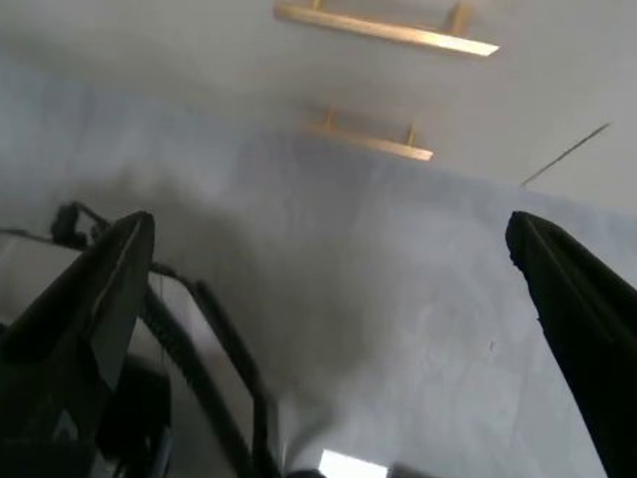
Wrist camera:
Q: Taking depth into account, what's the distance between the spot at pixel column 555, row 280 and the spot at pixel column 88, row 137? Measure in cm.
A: Somewhere around 78.3 centimeters.
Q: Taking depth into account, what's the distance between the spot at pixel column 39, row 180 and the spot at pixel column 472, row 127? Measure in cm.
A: Somewhere around 67.0 centimeters.
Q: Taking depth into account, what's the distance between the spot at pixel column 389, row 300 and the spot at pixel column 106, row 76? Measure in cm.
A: Somewhere around 48.2 centimeters.
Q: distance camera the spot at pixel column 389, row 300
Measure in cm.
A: 68.1 centimeters from the camera.
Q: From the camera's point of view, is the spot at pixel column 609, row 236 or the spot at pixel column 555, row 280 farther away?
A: The spot at pixel column 609, row 236 lies farther out.
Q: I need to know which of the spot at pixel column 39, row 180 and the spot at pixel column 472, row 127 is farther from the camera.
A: The spot at pixel column 39, row 180 is more distant.
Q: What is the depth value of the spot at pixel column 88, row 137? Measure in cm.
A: It's roughly 74.0 centimeters from the lens.
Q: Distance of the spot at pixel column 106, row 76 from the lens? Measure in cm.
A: It's about 57.5 centimeters away.
